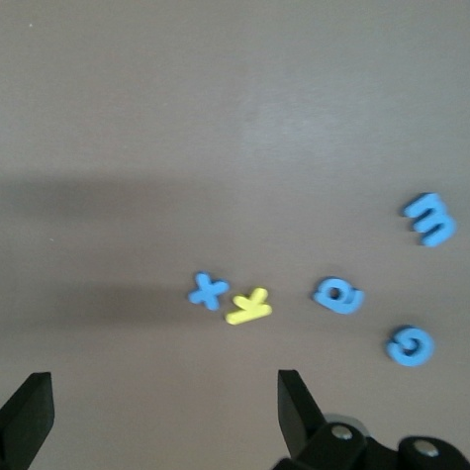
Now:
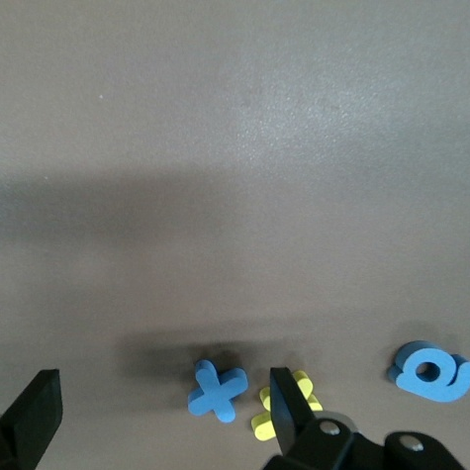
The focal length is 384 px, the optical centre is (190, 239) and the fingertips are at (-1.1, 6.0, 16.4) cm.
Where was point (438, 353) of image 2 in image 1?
[342, 283]
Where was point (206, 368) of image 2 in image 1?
[203, 274]
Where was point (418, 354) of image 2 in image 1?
[330, 282]
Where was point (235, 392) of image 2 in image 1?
[220, 291]
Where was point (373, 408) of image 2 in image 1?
[300, 314]
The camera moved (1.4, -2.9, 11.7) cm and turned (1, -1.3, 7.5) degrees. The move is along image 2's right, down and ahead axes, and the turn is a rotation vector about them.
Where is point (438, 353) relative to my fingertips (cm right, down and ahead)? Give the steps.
Match in image 1: (342, 283)
Lens distortion: small
With the camera's turn undone = (342, 283) rotated by (-1, 1.3, -7.5) degrees = (357, 269)
Parallax in y = 269 − 353 = -84 px
Pixels from centre = 269 − 239 = 30 px
Depth = (focal length × move down − pixels from centre × move ahead) ÷ parallax = (384 × (-2.9) − 30 × 11.7) ÷ (-84) = (-1113.6 − 351) ÷ (-84) = -1464.6 ÷ (-84) = 17.4 cm
Right of the camera ≈ 11.4 cm
Down from the camera ≈ 5.3 cm
From the fingertips = (right, down, depth) − fingertips = (11.4, 5.3, 17.4) − (-1.1, 6.0, 16.4) = (12.5, -0.7, 1.0) cm
Would the fingertips close on that exact spot? no
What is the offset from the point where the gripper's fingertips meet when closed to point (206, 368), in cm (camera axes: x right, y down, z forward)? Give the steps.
Match in image 1: (203, 274)
Lens distortion: small
With the camera's turn undone = (203, 274) rotated by (-1, 1.3, -7.5) degrees = (217, 278)
Parallax in y = 278 − 368 = -90 px
Pixels from centre = 278 − 239 = 39 px
Depth = (focal length × move down − pixels from centre × move ahead) ÷ parallax = (384 × (-2.9) − 39 × 11.7) ÷ (-90) = (-1113.6 − 456.3) ÷ (-90) = -1569.9 ÷ (-90) = 17.4 cm
Right of the camera = (x − centre x) × depth ÷ focal length = (206 − 190) × 17.4 ÷ 384 = 0.7 cm
Down from the camera = (y − centre y) × depth ÷ focal length = (368 − 239) × 17.4 ÷ 384 = 5.8 cm
From the fingertips = (right, down, depth) − fingertips = (0.7, 5.8, 17.4) − (-1.1, 6.0, 16.4) = (1.8, -0.2, 1.0) cm
Would the fingertips close on that exact spot? maybe
